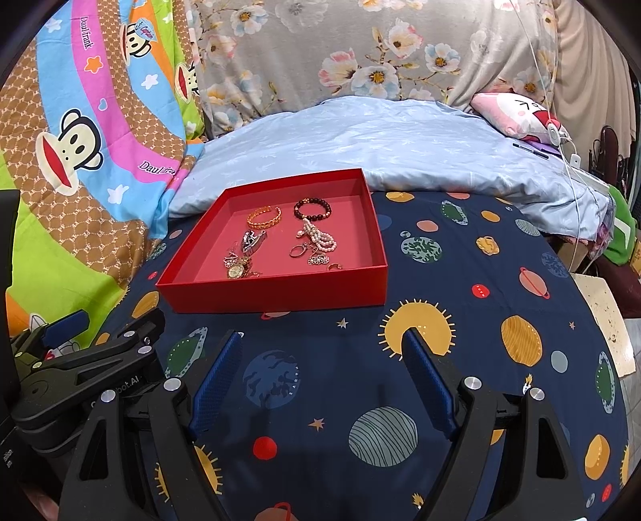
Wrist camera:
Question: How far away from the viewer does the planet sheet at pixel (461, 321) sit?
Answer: 7.9 inches

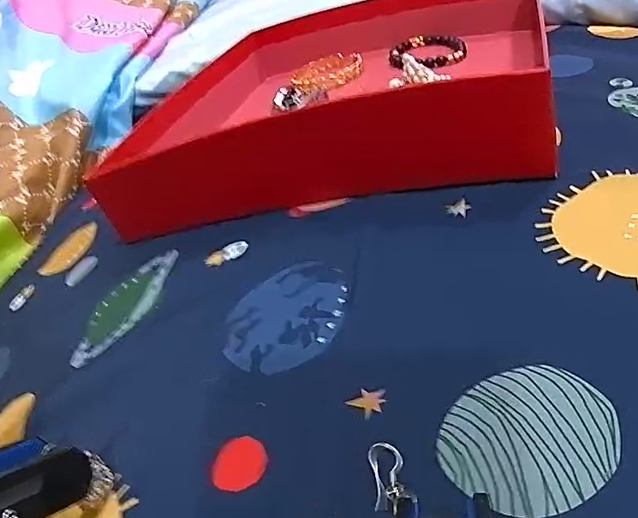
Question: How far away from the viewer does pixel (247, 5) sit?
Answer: 24.2 inches

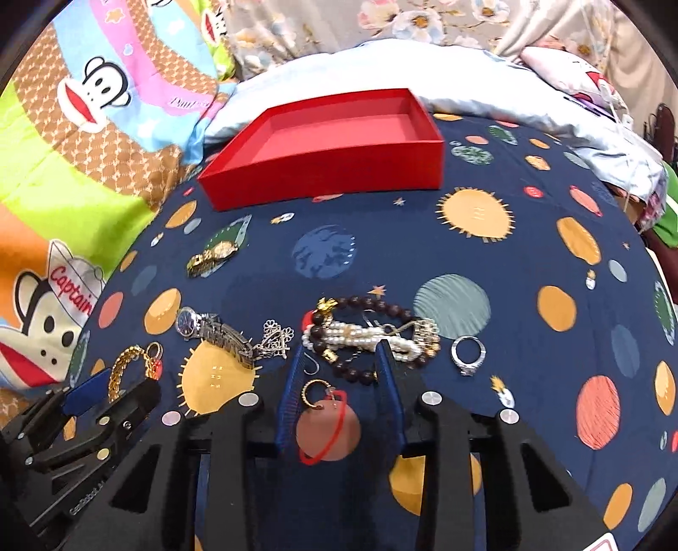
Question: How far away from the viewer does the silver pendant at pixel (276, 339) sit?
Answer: 6.4 inches

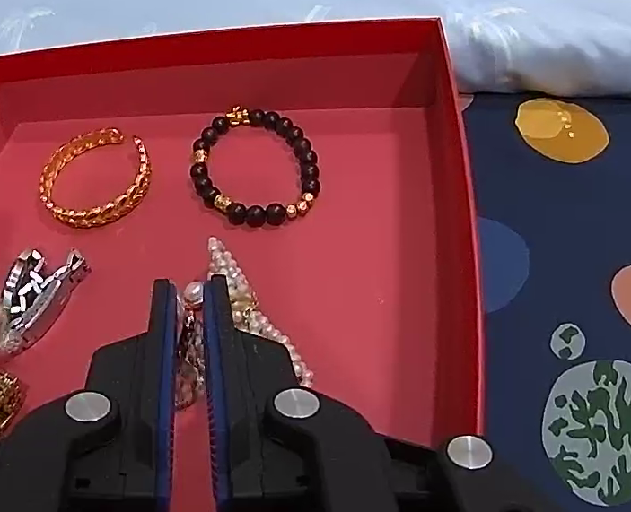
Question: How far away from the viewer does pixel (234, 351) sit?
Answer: 3.9 inches

